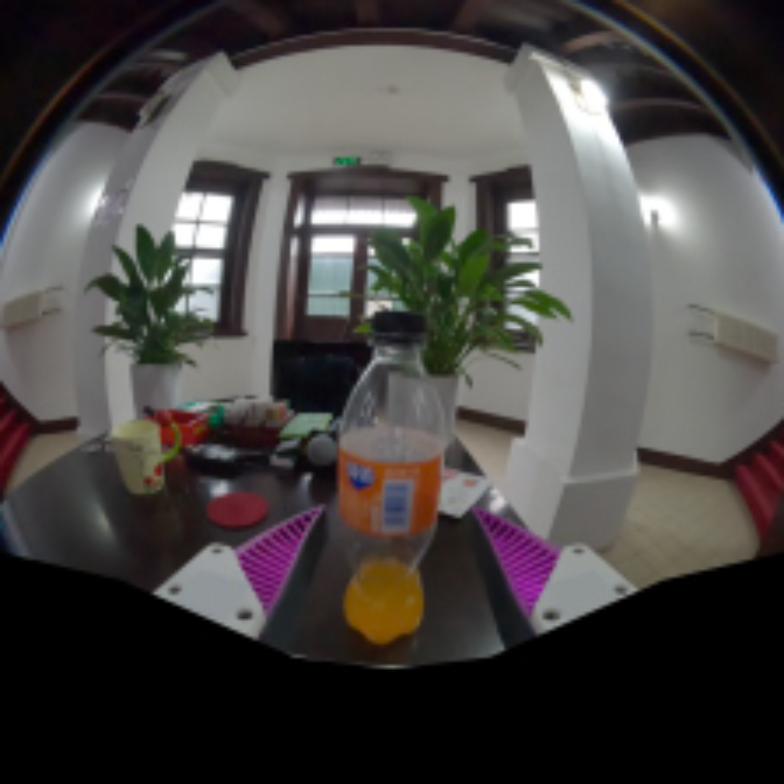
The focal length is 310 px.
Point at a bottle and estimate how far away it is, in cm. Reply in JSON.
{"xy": [393, 428], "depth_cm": 15.0}
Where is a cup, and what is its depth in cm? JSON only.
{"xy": [141, 456], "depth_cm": 31.0}
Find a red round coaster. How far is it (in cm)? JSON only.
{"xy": [236, 509], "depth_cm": 34.6}
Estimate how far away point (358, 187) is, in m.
3.325
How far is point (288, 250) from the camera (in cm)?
319.7
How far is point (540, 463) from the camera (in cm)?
121.1
